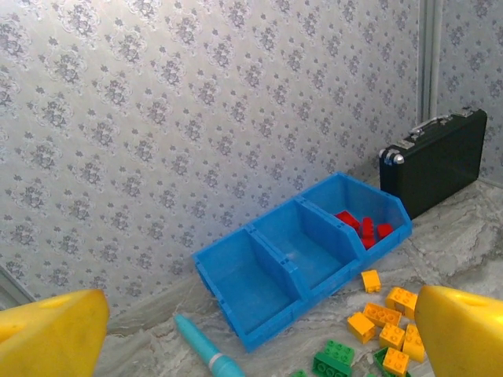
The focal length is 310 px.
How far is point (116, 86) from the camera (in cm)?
59.9
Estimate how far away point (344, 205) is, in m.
0.887
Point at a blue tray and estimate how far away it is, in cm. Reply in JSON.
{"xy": [280, 274], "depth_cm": 66.9}
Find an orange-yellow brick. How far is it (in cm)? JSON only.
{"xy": [380, 314], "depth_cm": 58.1}
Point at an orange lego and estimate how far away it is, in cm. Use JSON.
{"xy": [360, 326], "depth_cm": 56.2}
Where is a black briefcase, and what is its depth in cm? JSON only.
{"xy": [427, 166], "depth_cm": 70.9}
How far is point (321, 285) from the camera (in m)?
0.631
